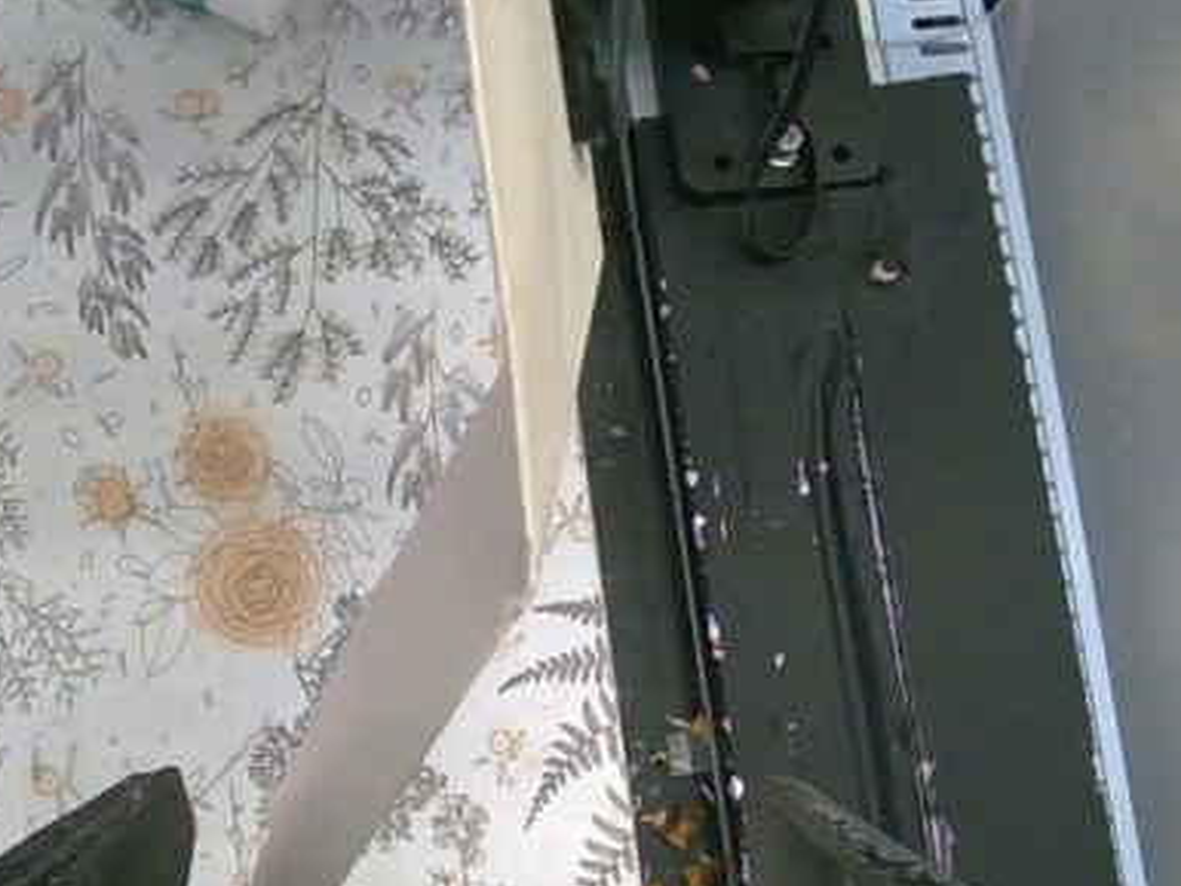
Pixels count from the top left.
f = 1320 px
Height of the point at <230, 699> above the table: 0 mm
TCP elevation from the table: 262 mm
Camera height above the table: 413 mm
